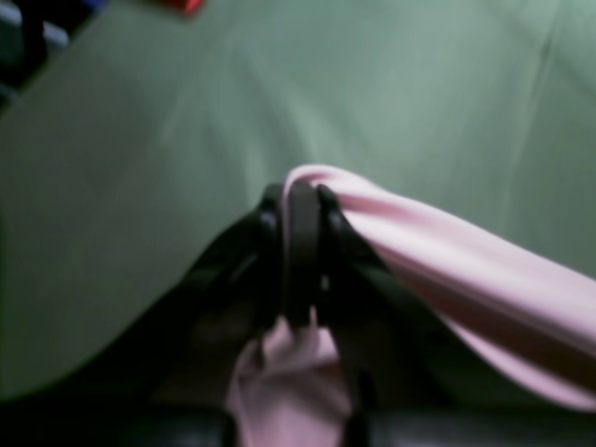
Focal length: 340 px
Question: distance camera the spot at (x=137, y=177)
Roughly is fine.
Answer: 207 millimetres

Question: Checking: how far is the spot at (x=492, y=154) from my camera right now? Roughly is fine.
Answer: 238 millimetres

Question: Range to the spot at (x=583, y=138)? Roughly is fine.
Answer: 248 millimetres

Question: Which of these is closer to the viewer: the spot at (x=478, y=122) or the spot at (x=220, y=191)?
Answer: the spot at (x=220, y=191)

